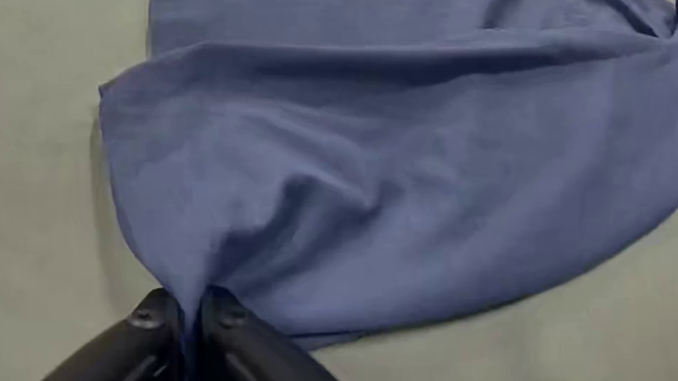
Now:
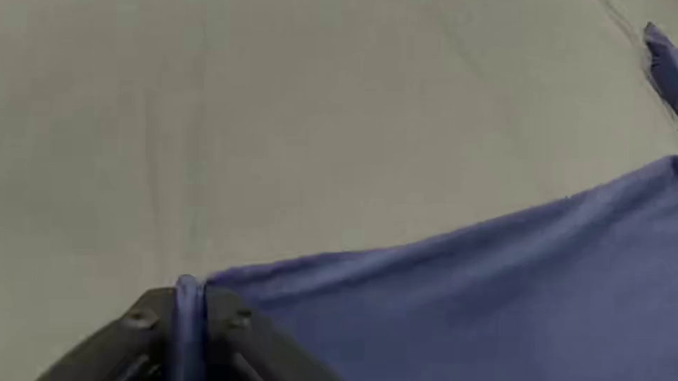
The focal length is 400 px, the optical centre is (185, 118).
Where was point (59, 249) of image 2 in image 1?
[131, 18]
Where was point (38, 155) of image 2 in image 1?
out of view
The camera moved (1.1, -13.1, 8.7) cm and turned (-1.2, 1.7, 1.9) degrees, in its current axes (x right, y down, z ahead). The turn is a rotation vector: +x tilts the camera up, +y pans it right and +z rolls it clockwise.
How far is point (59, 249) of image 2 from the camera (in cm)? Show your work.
In image 1: (131, 18)
Lens distortion: too large to triangulate
Estimated depth ≈ 17.0 cm
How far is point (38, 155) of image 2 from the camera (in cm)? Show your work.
In image 1: out of view, so can't triangulate
Estimated depth ≈ 20.7 cm
